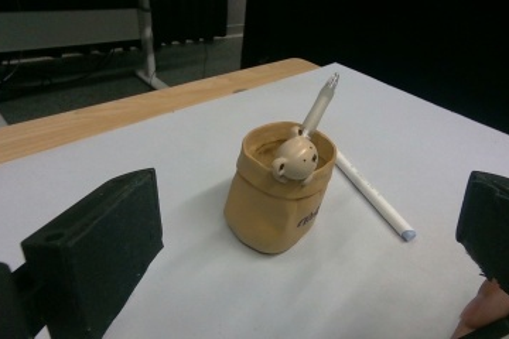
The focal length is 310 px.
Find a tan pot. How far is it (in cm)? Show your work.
Position in the image: (272, 208)
Edge pixels: (234, 175), (321, 200)
Span in pixels = √((321 − 234)² + (200 − 175)²) = 91 px
True span ≈ 6.8 cm
Depth = focal length × true span / span in pixels = 310 × 6.8 / 91 = 23.2 cm
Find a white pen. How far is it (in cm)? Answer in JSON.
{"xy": [390, 215], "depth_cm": 29.1}
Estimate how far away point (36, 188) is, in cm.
25.7
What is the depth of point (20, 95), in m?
1.46
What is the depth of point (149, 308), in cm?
19.6
